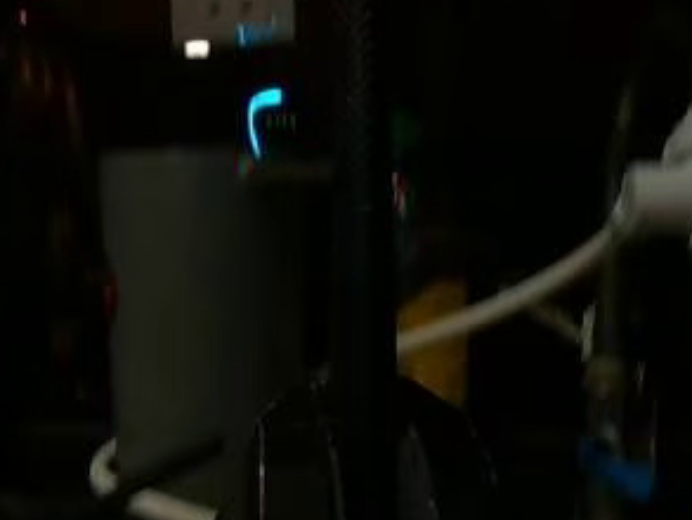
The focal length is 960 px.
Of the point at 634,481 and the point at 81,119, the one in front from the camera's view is the point at 634,481.
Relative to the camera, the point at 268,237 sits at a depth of 527 millimetres.
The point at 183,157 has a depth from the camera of 510 millimetres.
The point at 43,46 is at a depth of 670 millimetres.
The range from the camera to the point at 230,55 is 664 millimetres.
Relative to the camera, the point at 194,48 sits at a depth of 666 millimetres.
